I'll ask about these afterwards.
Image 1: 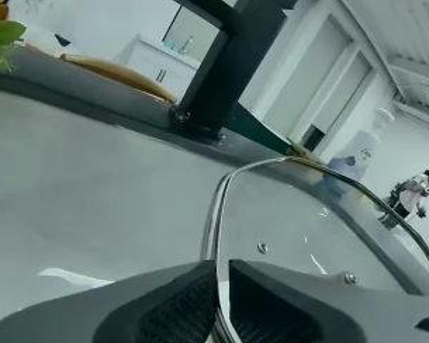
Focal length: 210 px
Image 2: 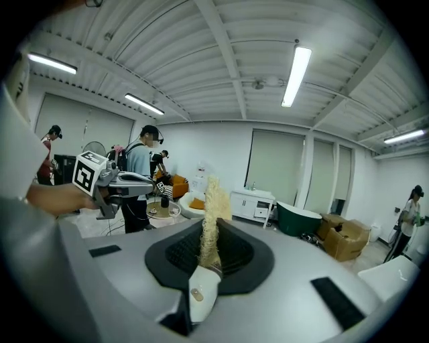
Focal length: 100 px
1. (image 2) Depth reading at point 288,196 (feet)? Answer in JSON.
{"result_ft": 8.2}
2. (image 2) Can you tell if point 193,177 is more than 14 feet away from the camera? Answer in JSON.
{"result": false}
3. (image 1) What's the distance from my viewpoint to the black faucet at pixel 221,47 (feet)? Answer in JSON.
{"result_ft": 0.6}
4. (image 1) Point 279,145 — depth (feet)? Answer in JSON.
{"result_ft": 9.1}
